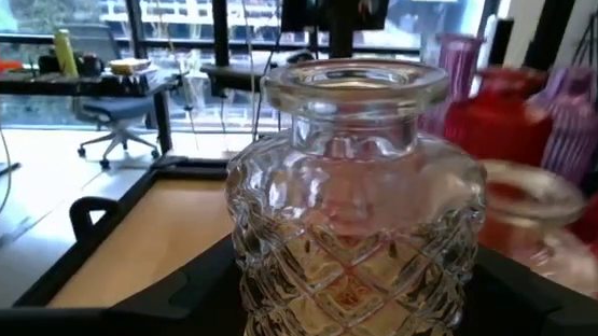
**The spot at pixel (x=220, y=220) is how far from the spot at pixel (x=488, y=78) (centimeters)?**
approx. 48.7cm

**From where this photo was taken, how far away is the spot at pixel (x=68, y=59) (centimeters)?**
approx. 203.6cm

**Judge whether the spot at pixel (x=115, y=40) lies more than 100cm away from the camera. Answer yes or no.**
yes

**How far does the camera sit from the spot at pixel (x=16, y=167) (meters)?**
approx. 2.687m

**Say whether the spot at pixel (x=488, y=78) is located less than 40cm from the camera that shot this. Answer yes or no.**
yes

